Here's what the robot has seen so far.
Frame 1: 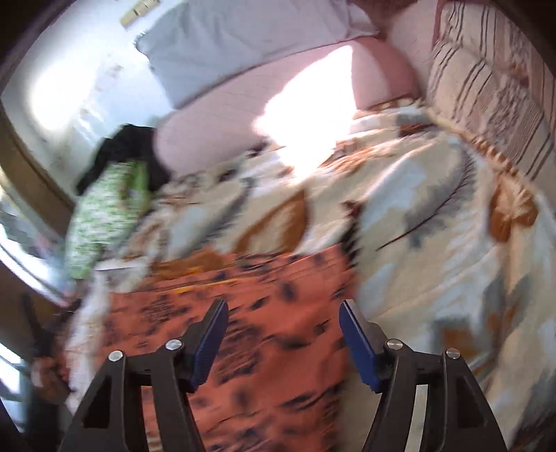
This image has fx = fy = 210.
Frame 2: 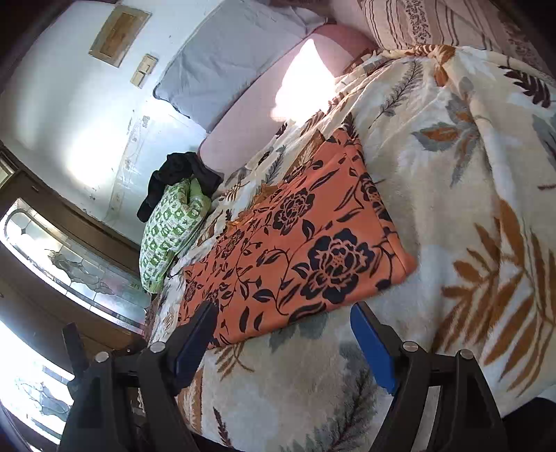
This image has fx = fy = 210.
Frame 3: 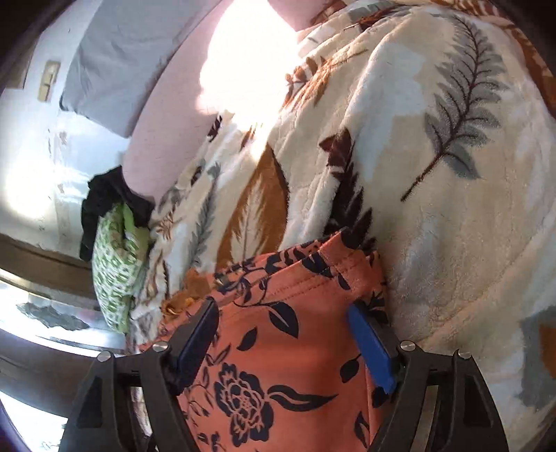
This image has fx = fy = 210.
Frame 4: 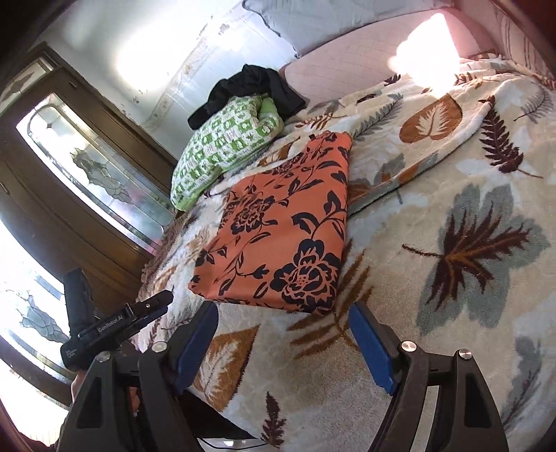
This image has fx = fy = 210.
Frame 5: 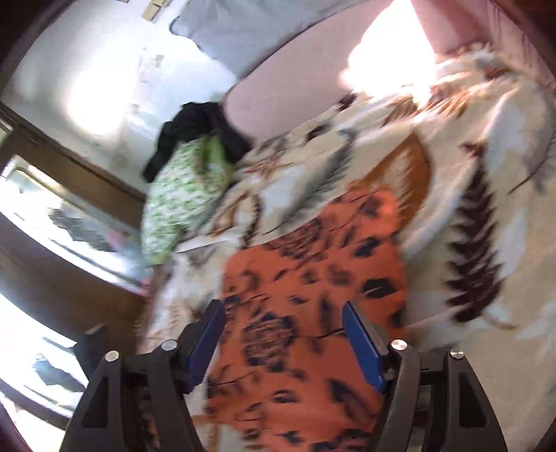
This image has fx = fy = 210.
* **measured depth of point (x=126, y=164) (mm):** 1016
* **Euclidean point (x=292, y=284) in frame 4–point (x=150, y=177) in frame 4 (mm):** 1264
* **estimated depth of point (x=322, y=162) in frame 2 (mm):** 295
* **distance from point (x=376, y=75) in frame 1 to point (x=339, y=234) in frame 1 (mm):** 399
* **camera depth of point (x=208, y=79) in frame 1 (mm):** 437
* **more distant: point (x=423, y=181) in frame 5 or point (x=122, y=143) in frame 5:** point (x=122, y=143) in frame 5
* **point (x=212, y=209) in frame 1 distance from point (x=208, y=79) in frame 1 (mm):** 399
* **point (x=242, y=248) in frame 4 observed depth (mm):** 276
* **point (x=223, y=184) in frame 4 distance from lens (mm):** 621
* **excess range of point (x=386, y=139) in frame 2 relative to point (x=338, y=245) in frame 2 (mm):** 45
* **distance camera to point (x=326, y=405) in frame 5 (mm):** 132
